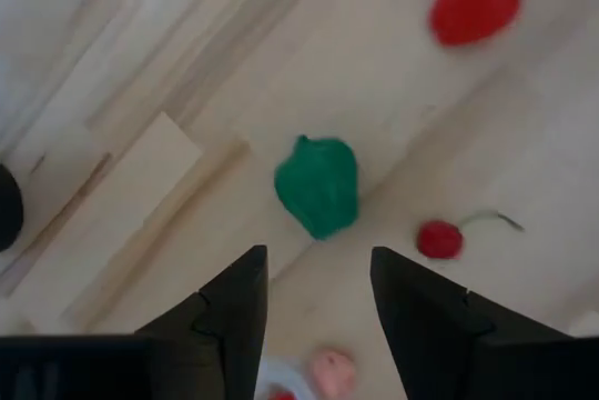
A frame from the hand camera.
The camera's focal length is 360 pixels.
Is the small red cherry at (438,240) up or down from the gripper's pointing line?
down

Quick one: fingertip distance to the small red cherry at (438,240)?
13 centimeters

